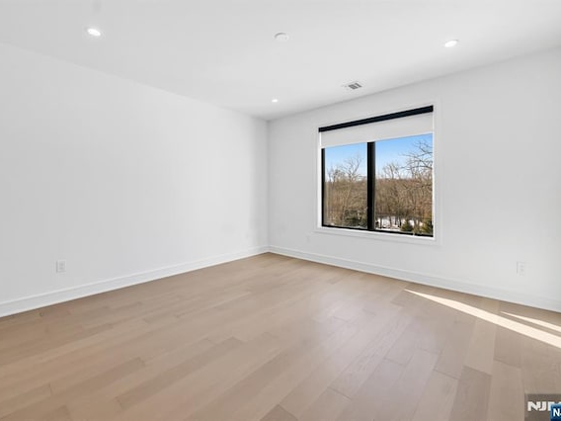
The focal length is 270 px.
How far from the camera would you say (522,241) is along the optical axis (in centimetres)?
296

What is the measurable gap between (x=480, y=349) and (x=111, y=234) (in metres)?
3.91

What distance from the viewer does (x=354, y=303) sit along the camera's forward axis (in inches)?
115

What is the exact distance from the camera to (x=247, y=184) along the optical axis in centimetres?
509

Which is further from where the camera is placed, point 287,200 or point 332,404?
point 287,200

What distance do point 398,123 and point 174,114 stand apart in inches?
128

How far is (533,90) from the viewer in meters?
2.87

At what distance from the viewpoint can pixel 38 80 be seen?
107 inches

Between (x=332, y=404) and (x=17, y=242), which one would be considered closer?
(x=332, y=404)

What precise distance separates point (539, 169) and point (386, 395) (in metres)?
2.86

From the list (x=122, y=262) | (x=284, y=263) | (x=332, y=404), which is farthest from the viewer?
(x=284, y=263)

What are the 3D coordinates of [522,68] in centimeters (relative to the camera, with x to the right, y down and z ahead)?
(256, -150, 292)

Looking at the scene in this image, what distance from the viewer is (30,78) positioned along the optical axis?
8.77 feet

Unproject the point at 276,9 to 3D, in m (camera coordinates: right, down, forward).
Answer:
(-0.04, -1.61, 2.14)

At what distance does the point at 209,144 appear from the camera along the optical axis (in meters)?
4.41

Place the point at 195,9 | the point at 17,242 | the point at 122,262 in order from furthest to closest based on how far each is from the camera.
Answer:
the point at 122,262, the point at 17,242, the point at 195,9

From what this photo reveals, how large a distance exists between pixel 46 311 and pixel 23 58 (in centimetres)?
259

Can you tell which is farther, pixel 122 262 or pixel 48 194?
pixel 122 262

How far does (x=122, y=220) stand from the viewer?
340 cm

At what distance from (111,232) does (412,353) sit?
11.3ft

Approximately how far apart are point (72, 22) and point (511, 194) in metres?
4.60

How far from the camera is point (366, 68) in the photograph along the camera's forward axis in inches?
126

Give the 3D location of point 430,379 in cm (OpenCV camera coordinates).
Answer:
(94, 106, 171)
